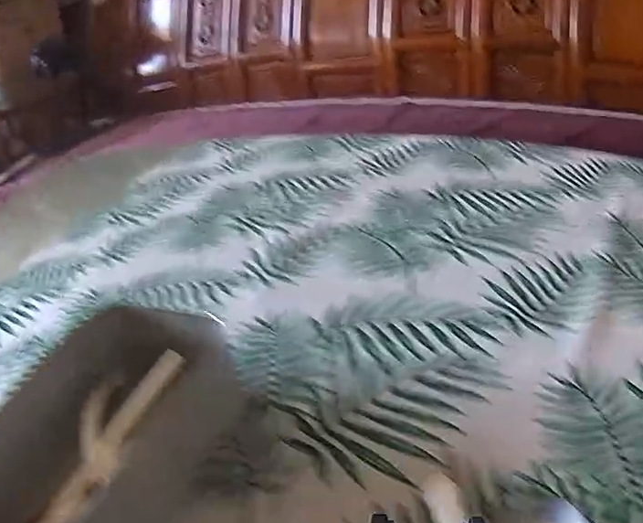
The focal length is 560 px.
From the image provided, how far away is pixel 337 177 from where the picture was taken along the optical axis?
0.601 m

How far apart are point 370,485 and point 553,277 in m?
0.208

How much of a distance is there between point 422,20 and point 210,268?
102.3 centimetres

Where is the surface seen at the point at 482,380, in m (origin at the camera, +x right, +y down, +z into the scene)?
(0.089, 0.065, 0.297)

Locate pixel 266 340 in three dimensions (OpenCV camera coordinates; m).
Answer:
(-0.037, 0.051, 0.371)

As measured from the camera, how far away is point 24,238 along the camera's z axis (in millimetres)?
704

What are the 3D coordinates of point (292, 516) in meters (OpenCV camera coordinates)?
(-0.016, 0.118, 0.245)

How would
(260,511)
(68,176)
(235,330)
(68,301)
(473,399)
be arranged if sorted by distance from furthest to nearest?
(68,176), (68,301), (235,330), (473,399), (260,511)

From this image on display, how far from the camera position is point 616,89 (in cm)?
105.1

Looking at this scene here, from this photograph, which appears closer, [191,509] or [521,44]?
[191,509]

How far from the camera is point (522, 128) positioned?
99.8 centimetres

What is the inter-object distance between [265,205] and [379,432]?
0.337 metres

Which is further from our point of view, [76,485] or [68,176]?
[68,176]

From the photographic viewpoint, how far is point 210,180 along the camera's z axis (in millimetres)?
680

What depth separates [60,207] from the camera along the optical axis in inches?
30.41

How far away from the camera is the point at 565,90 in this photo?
1.115m

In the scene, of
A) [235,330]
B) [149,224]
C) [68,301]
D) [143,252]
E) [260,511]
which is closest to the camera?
[260,511]

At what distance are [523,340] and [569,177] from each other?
26.7cm

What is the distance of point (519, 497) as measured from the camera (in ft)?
0.742

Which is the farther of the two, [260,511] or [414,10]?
[414,10]

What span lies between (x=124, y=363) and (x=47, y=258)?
324 mm

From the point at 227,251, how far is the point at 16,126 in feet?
5.393

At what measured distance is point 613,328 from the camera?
1.025ft
